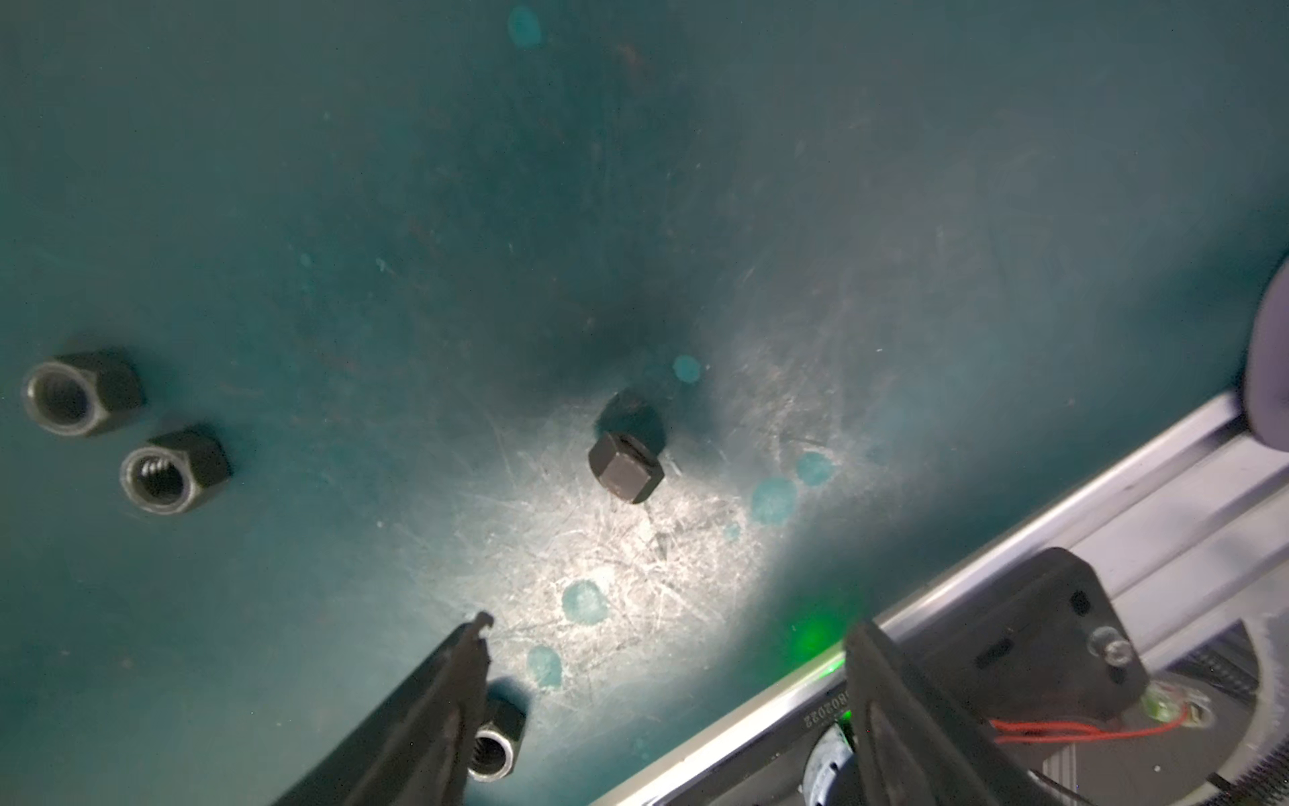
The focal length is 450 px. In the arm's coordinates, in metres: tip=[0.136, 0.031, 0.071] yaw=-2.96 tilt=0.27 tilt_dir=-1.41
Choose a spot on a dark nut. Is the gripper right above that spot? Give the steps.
Dark nut: pixel (172, 474)
Spot straight below the gripper: (658, 505)
Error right in the image ≈ -0.153 m
Error up in the image ≈ 0.016 m
Image right, in the arm's axes = (cos(yaw), sin(yaw)) = (cos(-2.96), sin(-2.96)) = (-0.984, -0.181)
Image up, in the arm's axes = (-sin(yaw), cos(yaw)) = (0.181, -0.984)
Move = error right × image right + error up × image up = -0.153 × (-0.984, -0.181) + 0.016 × (0.181, -0.984) = (0.153, 0.012) m
Goal = tip + move = (0.136, 0.031) + (0.153, 0.012) = (0.289, 0.043) m
Length of the move = √(0.153² + 0.012²) = 0.153 m
Lined up (within 0.02 m)? 0.153 ≥ 0.02, so no
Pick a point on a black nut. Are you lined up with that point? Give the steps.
Black nut: pixel (624, 463)
Spot straight below the gripper: (658, 505)
Error right in the image ≈ -0.010 m
Error up in the image ≈ 0.022 m
Image right, in the arm's axes = (cos(yaw), sin(yaw)) = (cos(-2.96), sin(-2.96)) = (-0.984, -0.181)
Image up, in the arm's axes = (-sin(yaw), cos(yaw)) = (0.181, -0.984)
Move = error right × image right + error up × image up = -0.010 × (-0.984, -0.181) + 0.022 × (0.181, -0.984) = (0.014, -0.020) m
Goal = tip + move = (0.136, 0.031) + (0.014, -0.020) = (0.150, 0.011) m
Length of the move = √(0.014² + (-0.020)²) = 0.024 m
Lined up (within 0.02 m)? 0.024 ≥ 0.02, so no
